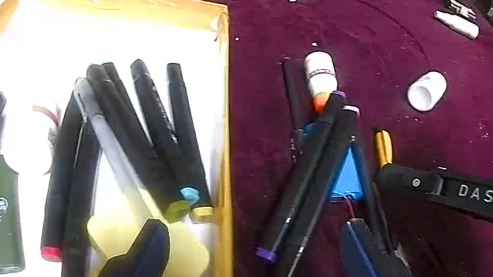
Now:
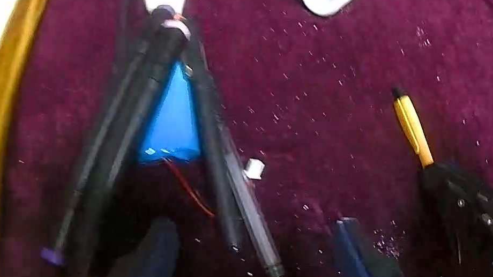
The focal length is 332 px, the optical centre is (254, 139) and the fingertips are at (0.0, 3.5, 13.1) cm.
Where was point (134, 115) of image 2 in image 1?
[333, 165]
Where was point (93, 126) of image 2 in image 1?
[298, 168]
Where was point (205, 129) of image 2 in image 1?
[366, 183]
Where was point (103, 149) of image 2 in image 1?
[311, 184]
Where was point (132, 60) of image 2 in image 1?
[324, 127]
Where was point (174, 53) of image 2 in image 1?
[352, 126]
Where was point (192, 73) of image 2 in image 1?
[354, 140]
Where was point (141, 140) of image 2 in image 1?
[334, 183]
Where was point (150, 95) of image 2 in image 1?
[342, 153]
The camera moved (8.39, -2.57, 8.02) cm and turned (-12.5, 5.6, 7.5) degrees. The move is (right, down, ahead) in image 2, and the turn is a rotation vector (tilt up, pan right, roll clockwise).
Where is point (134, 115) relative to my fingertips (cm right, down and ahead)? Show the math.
In image 1: (333, 165)
Lens distortion: small
With the camera's turn undone = (333, 165) rotated by (12.5, -5.6, -7.5) degrees = (298, 84)
Disparity in x = 298 − 134 = 164 px
Pixels from centre = 298 − 254 = 44 px
Depth = (focal length × move right − pixels from centre × move ahead) / disparity = (332 × 8.39 − 44 × 8.02) / 164 = (2785.48 − 352.88) / 164 = 2432.6 / 164 = 14.8 cm
Right of the camera ≈ -5.7 cm
Down from the camera ≈ -1.1 cm
Offset = (right, down, depth) − fingertips = (-5.7, -1.1, 14.8) − (0.0, 3.5, 13.1) = (-5.7, -4.6, 1.7) cm
Would closing now pinch that exact spot? no
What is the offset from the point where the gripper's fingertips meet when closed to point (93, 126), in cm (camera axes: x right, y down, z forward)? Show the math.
In image 1: (298, 168)
Lens distortion: too large to triangulate
Depth by eye ≈ 14.2 cm
Right of the camera ≈ -7.5 cm
Down from the camera ≈ -0.6 cm
Offset = (right, down, depth) − fingertips = (-7.5, -0.6, 14.2) − (0.0, 3.5, 13.1) = (-7.5, -4.1, 1.1) cm
Would closing now pinch that exact spot? no
